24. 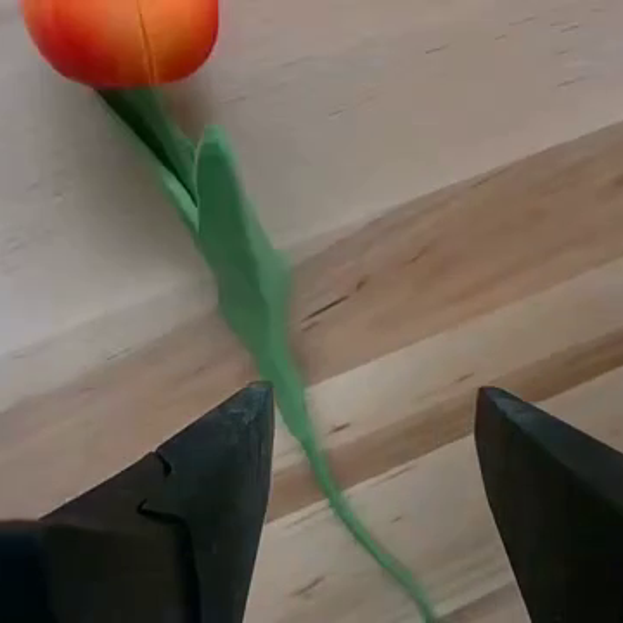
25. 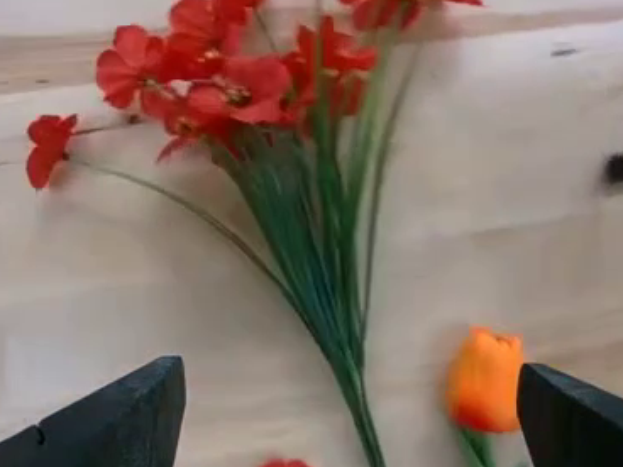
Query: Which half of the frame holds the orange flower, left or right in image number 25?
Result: right
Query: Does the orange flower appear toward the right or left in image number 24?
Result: left
